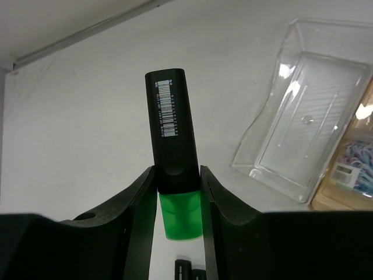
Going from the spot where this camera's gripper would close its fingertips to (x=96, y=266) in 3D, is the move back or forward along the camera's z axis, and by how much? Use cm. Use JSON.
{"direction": "back", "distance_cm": 9.7}

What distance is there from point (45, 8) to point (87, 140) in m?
0.265

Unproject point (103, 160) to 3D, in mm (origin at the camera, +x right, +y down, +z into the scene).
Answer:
(-151, 33, 412)

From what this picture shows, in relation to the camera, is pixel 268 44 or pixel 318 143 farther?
pixel 268 44

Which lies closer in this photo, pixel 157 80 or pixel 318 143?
pixel 157 80

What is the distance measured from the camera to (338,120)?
24.4cm

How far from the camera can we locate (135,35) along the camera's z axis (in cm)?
39.7

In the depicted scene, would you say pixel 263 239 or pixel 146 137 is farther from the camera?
pixel 146 137

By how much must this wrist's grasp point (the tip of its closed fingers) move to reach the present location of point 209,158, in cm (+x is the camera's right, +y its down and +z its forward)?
(3.6, 0.3, 16.6)

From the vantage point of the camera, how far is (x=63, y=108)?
1.572 ft

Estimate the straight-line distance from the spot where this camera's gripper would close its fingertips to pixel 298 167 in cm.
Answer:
17.3

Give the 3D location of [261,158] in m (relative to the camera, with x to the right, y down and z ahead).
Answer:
(0.091, 0.021, 0.283)

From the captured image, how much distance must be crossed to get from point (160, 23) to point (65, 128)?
0.282m

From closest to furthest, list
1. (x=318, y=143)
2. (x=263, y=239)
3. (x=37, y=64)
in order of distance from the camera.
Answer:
(x=263, y=239)
(x=318, y=143)
(x=37, y=64)

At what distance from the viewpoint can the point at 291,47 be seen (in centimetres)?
27.6

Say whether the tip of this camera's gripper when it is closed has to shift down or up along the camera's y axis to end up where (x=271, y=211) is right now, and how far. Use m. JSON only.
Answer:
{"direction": "down", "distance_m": 0.064}

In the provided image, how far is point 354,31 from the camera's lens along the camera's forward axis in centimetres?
24.6

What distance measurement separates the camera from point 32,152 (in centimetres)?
52.5

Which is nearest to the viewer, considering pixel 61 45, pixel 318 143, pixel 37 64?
pixel 318 143

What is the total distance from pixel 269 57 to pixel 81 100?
0.354 metres

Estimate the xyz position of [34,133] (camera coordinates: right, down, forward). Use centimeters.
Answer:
(-35.3, -1.9, 52.6)

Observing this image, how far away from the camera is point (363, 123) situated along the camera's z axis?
0.640 ft

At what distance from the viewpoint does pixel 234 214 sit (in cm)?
7.3

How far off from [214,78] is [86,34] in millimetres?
311

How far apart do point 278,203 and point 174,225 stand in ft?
0.588

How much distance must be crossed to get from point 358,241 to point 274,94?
274 millimetres

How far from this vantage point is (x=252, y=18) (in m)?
0.302
